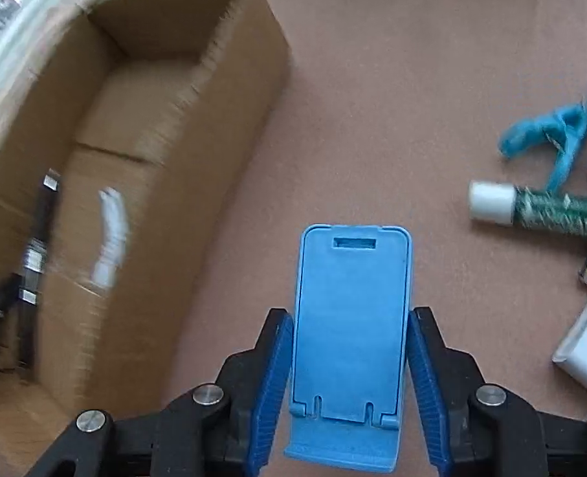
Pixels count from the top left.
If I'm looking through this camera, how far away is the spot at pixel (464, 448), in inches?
2.5 inches
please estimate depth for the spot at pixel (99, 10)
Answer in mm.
238 millimetres
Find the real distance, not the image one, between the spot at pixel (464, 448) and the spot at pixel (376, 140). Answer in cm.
15.4 centimetres
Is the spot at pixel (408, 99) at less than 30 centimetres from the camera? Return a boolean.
true
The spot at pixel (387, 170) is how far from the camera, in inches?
7.2 inches
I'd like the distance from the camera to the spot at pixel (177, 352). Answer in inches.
7.6 inches
